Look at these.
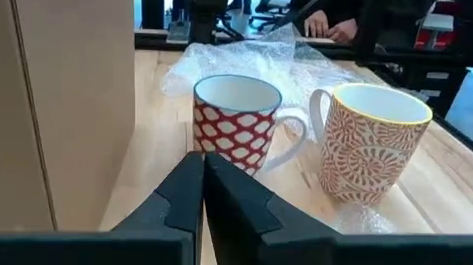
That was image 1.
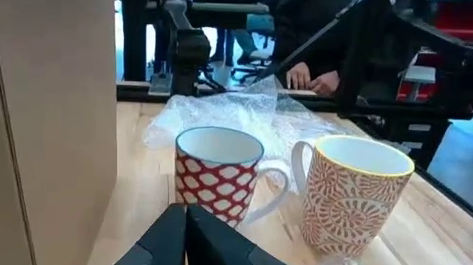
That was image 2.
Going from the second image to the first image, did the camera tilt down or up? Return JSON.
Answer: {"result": "down"}
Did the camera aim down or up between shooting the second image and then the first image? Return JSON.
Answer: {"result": "down"}
